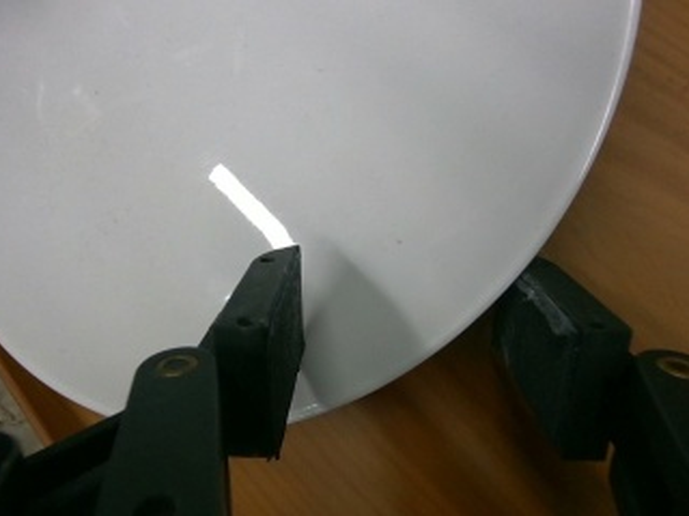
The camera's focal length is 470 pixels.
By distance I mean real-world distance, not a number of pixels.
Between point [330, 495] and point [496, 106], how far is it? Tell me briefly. approx 9.8 centimeters
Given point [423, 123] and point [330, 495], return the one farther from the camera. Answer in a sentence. Point [330, 495] is the more distant one.
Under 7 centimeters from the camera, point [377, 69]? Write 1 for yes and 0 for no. 0
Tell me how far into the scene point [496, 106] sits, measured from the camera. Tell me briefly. 8.6 centimeters.
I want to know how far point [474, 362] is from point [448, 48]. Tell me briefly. Roughly 6.9 centimeters in a straight line.
